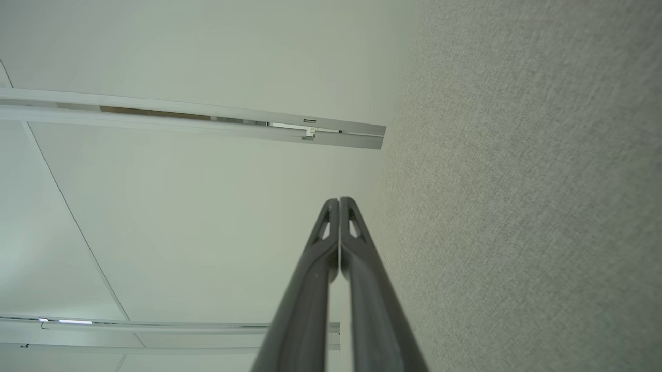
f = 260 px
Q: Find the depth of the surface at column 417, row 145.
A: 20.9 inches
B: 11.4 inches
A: B
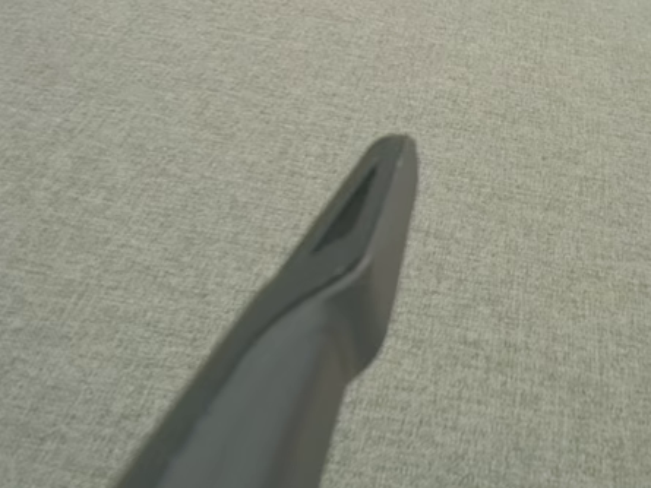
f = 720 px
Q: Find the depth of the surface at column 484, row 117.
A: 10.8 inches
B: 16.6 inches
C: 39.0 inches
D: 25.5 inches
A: A
